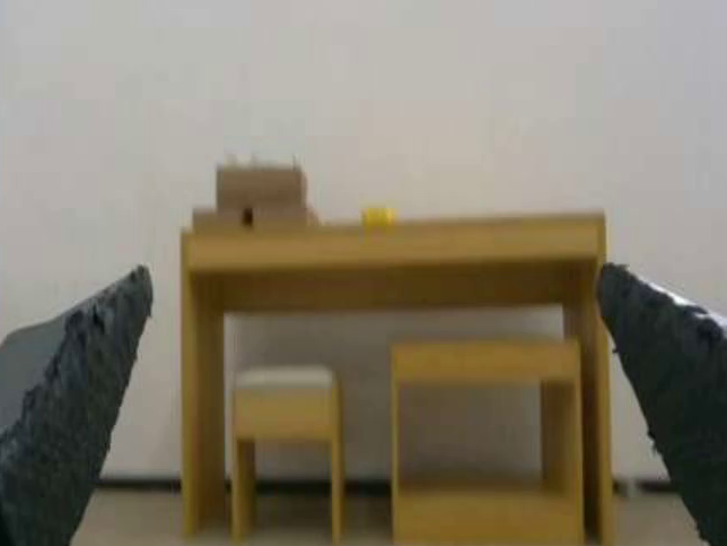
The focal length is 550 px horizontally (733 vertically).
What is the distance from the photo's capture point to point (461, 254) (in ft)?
5.686

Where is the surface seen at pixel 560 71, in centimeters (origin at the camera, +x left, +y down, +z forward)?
(-76.8, -59.1, 221.1)

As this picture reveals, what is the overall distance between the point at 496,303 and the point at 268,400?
90.1 cm

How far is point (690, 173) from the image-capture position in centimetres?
218.7

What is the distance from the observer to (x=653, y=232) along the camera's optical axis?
2.185 meters

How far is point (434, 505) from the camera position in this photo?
5.863ft

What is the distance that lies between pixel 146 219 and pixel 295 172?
805mm

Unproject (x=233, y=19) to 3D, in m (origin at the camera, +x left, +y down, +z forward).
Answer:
(0.541, -0.782, 2.251)

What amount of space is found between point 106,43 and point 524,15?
1.717 meters

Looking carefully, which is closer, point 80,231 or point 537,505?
point 537,505

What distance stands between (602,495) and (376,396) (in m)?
0.869

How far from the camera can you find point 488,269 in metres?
1.973

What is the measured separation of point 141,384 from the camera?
2204 millimetres

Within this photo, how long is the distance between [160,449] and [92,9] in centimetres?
142.0

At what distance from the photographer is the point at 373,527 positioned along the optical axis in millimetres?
1908

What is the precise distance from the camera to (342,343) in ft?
7.373

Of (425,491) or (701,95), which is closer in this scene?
(425,491)

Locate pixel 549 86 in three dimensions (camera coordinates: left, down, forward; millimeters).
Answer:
(-725, -548, 2211)

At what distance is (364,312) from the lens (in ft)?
6.867

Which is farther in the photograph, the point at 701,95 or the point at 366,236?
the point at 701,95

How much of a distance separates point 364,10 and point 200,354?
121.0cm
